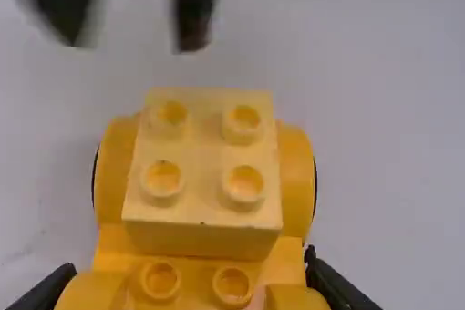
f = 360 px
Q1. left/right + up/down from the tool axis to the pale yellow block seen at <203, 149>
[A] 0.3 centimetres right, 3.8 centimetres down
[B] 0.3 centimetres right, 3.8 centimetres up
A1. B

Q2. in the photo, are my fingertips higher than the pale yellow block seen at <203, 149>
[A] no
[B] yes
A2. A

